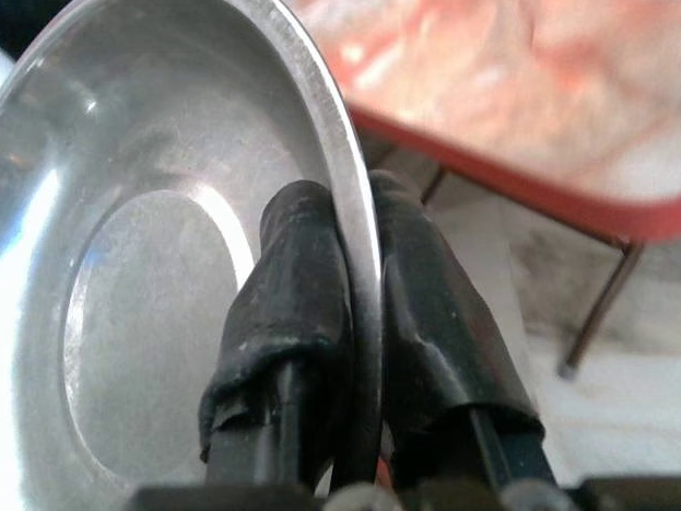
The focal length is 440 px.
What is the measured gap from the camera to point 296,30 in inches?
3.26

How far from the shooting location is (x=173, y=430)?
0.401 ft

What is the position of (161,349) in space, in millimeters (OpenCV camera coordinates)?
(-52, 27, 129)

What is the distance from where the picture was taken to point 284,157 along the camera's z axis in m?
0.114

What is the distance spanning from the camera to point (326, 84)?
3.02 inches

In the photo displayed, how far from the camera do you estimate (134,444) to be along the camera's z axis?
13.0cm

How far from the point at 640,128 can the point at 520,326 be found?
2.497 ft

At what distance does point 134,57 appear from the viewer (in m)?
0.141

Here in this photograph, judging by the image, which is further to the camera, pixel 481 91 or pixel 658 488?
pixel 481 91

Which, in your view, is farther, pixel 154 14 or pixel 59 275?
pixel 59 275

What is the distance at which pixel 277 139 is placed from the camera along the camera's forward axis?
11.6cm

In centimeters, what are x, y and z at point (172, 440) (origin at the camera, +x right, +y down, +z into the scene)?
(-4.7, 5.1, 12.2)

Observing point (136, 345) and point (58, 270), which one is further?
point (58, 270)

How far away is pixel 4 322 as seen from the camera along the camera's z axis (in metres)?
0.164

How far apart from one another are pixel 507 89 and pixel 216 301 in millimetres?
160

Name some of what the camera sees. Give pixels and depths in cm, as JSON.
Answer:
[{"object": "plate", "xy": [129, 268], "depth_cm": 14.6}]

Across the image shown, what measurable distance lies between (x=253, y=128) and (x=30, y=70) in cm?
9.5

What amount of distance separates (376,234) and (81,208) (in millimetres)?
144
